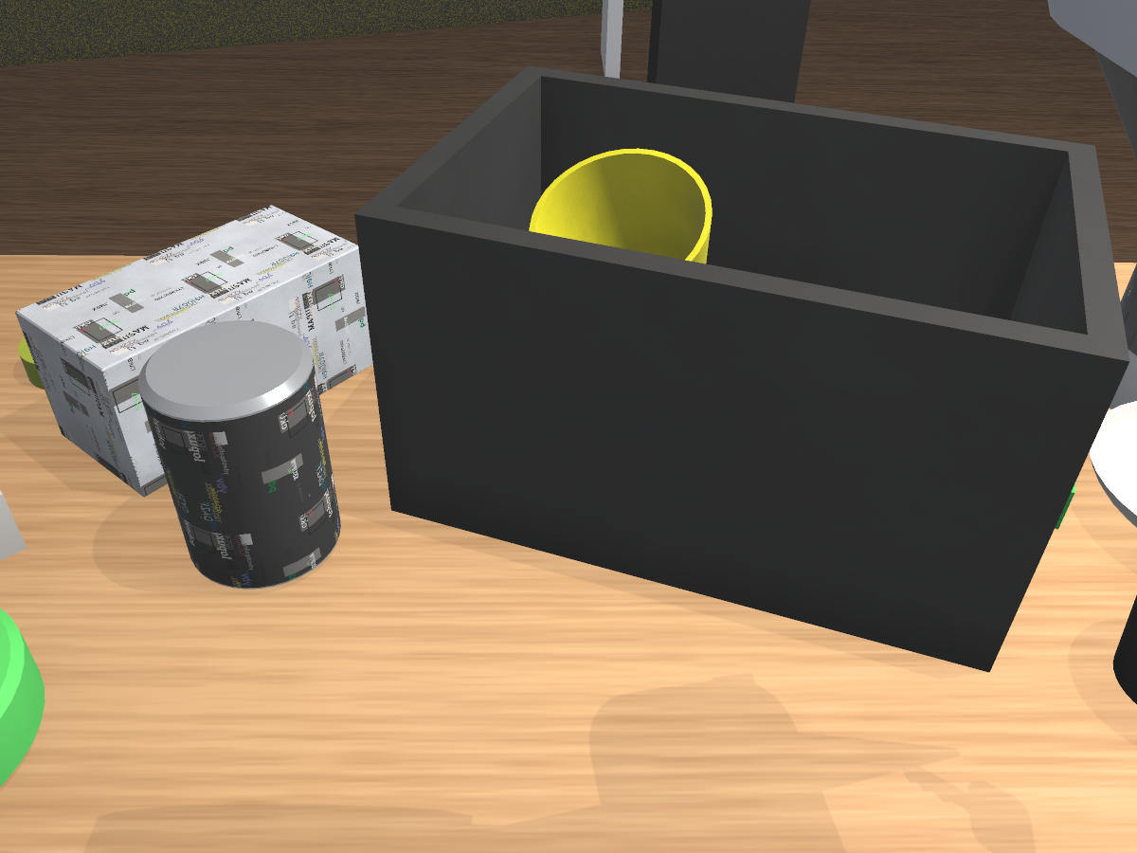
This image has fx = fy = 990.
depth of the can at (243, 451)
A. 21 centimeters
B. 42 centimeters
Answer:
B
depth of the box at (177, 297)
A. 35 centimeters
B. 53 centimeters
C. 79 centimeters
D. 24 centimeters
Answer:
B
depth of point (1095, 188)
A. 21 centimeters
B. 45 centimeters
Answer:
B
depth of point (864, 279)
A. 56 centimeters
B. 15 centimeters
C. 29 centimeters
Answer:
A
